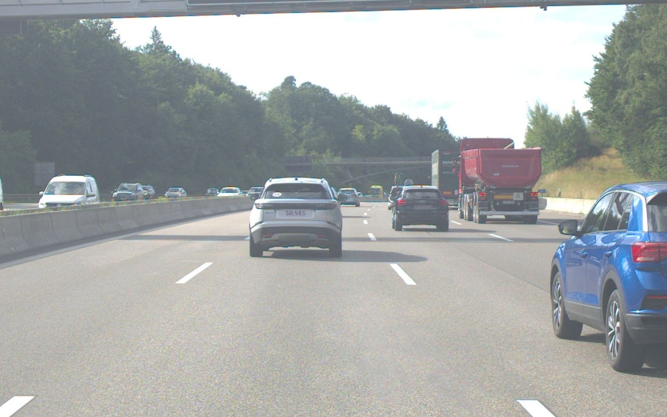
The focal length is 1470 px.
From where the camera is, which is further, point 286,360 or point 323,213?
point 323,213

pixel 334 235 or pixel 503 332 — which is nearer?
pixel 503 332

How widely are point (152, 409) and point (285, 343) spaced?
4.19 m

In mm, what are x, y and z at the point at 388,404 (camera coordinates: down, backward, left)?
(1364, -10316, -384)

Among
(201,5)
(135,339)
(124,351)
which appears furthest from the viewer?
(201,5)

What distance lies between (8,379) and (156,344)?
273 cm

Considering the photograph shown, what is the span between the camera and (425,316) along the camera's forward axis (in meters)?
17.0

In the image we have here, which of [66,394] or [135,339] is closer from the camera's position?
[66,394]

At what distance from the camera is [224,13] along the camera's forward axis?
159 ft

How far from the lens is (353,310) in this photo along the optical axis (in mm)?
17714

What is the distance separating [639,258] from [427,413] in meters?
2.56

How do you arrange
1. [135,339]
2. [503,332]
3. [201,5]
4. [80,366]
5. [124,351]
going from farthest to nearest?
[201,5], [503,332], [135,339], [124,351], [80,366]

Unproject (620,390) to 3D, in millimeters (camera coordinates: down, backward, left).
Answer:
(1344, -10944, -2130)

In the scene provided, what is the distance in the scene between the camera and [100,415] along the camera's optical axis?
9601 millimetres

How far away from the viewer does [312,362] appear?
12.5 m

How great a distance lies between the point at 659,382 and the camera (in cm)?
1021

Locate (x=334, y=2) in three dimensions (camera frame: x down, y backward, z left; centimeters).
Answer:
(-644, -4643, -3)

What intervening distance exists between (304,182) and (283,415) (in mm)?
18997

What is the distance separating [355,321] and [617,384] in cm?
542

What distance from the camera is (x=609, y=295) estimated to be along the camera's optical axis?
41.4 ft

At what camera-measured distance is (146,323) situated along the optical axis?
15.9 meters

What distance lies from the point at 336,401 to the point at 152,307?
7.82 metres

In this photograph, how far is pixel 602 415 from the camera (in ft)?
32.4
